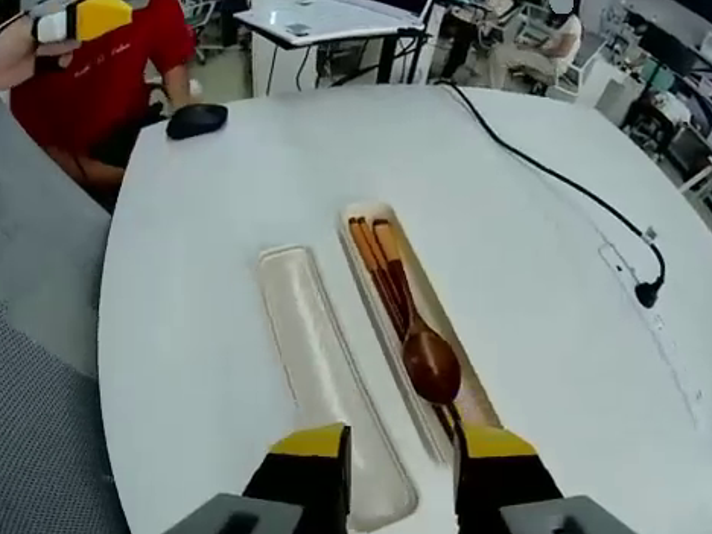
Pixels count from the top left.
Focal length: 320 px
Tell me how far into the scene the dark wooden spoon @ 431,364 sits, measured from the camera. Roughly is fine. about 21 cm
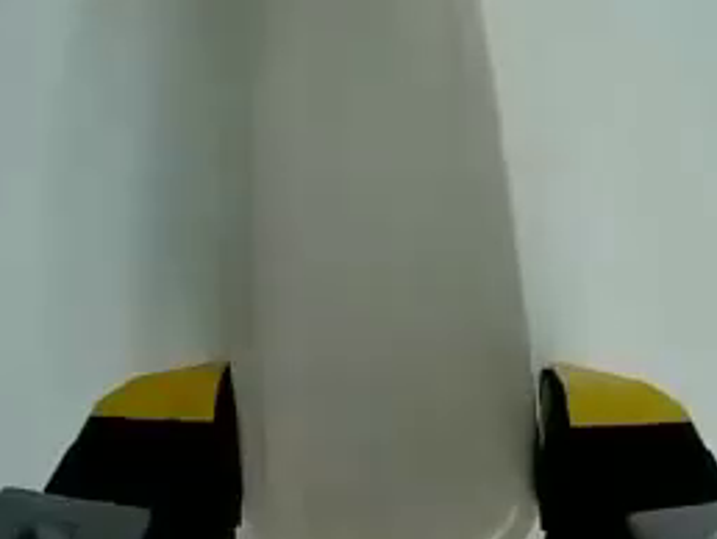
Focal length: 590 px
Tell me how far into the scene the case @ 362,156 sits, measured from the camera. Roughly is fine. about 11 cm
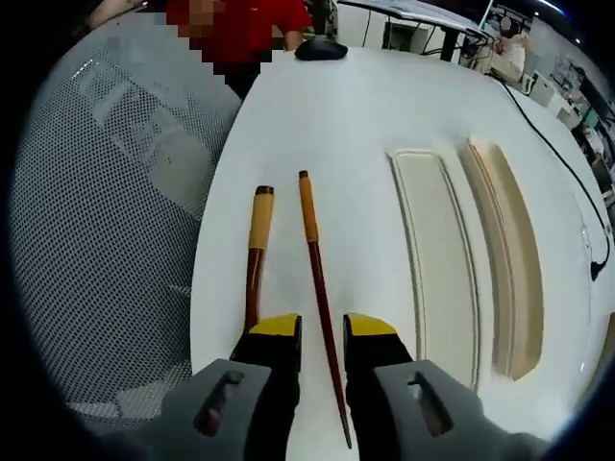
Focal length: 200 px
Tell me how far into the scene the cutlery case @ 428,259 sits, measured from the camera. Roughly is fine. about 13 cm
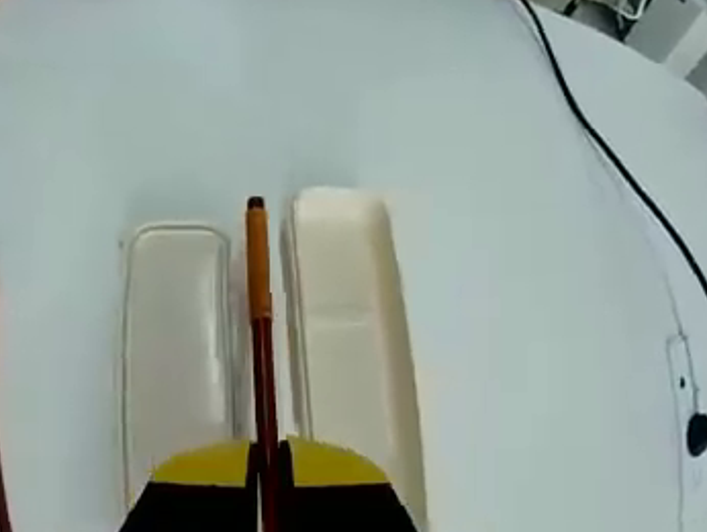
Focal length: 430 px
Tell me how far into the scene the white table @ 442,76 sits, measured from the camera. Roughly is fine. about 33 cm
